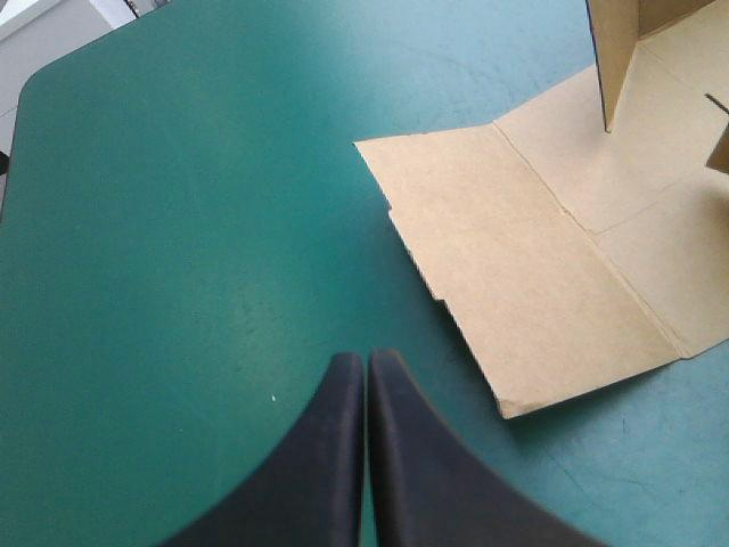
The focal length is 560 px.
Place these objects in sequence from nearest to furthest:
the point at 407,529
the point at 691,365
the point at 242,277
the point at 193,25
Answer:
the point at 407,529 → the point at 691,365 → the point at 242,277 → the point at 193,25

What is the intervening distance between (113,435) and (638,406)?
286 mm

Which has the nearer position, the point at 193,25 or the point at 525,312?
the point at 525,312

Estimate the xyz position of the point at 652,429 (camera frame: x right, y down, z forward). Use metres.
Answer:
(0.130, 0.082, 0.254)

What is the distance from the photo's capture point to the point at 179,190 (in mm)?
418

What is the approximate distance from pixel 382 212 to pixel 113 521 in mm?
231

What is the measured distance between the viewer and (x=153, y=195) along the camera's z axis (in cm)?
42.4

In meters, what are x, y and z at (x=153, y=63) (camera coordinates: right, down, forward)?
(-0.184, -0.163, 0.507)

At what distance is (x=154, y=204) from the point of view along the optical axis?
1.376 feet

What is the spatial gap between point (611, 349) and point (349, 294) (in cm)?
14.2

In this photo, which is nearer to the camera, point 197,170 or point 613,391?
point 613,391

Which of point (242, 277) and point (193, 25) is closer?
point (242, 277)

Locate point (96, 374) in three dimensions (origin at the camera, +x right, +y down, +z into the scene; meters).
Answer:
(-0.167, 0.082, 0.361)

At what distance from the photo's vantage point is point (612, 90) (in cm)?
32.5

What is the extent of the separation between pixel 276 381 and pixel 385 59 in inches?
9.67

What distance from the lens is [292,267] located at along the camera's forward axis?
1.163ft

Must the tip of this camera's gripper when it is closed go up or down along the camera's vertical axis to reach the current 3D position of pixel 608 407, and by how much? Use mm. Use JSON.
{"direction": "down", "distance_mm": 43}

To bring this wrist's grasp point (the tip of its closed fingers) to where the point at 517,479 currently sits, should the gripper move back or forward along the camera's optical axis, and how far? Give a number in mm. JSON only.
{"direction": "forward", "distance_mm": 140}

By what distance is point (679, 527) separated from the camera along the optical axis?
0.768ft

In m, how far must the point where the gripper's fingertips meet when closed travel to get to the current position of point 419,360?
0.18

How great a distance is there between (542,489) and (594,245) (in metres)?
0.13

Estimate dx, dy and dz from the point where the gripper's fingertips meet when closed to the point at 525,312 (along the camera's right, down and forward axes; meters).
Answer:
(0.083, 0.003, 0.168)

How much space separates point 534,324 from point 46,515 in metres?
0.29

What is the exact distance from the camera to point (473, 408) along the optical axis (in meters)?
0.28

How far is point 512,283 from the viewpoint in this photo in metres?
0.30

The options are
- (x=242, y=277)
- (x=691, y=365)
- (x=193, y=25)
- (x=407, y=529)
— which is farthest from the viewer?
(x=193, y=25)

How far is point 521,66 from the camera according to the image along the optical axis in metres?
0.38
